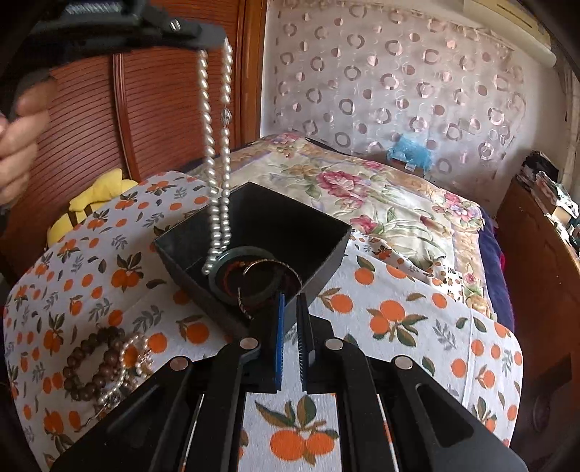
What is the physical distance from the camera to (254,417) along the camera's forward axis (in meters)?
0.126

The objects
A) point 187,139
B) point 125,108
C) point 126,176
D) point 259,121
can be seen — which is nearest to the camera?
point 125,108

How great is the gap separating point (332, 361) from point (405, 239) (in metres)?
0.760

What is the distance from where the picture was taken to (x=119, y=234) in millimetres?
256

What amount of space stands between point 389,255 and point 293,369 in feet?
1.740

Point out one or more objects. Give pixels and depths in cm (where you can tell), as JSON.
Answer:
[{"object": "pearls", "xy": [226, 161]}, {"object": "thin bangle", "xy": [264, 260]}, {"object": "green bangle", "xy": [214, 281]}, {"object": "orange cloth", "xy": [399, 320], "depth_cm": 18.8}]

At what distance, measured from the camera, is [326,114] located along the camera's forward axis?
5.703 feet

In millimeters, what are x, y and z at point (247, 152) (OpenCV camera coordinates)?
(-220, -492, 1101)

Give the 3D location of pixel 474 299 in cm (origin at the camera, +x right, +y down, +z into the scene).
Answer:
(60.0, 17.4, 52.0)

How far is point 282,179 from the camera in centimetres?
97.8

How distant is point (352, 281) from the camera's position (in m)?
0.220

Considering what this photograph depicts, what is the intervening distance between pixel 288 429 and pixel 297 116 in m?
2.215

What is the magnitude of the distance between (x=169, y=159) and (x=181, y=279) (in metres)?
0.955

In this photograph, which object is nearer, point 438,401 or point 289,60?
point 438,401

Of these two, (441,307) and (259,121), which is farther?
(259,121)

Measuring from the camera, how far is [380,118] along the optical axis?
60.42 inches

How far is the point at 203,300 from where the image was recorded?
0.154 meters

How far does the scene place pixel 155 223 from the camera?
0.274 m
